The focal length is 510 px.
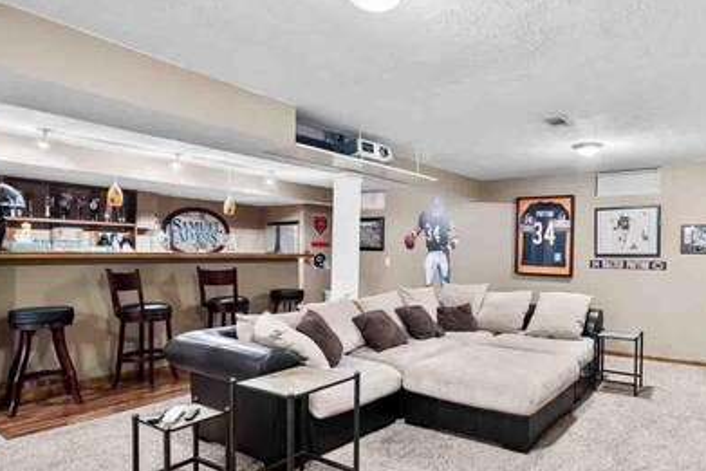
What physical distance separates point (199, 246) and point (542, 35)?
791 cm

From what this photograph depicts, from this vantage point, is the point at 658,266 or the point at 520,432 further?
the point at 658,266

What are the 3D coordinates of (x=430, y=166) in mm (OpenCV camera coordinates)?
(1012, -839, 6543)

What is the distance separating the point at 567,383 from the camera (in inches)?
140

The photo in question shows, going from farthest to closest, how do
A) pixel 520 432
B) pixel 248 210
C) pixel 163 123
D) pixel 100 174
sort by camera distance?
pixel 248 210 > pixel 100 174 > pixel 163 123 > pixel 520 432

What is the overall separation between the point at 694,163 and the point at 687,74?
3.08 m

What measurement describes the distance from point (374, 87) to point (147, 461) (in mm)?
2790

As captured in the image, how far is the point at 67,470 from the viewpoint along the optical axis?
2935 mm

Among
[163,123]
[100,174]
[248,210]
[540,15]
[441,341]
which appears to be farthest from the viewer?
[248,210]

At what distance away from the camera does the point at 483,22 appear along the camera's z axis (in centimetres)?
261

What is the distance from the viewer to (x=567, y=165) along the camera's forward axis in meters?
6.07

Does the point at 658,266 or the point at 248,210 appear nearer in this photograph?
the point at 658,266

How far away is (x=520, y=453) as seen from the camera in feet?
9.80

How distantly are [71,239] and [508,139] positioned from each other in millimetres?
6324

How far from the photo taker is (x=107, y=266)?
507 cm

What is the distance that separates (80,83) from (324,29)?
4.43 ft

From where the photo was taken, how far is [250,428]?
9.97 feet

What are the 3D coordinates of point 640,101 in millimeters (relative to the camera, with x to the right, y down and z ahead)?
(2112, -970, 3672)

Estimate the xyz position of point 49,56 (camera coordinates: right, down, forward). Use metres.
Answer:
(-1.52, -0.89, 2.95)

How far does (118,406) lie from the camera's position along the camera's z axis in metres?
4.14

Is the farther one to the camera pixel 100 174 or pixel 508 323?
pixel 100 174

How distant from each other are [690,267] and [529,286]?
1.98 meters

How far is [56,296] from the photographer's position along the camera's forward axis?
187 inches
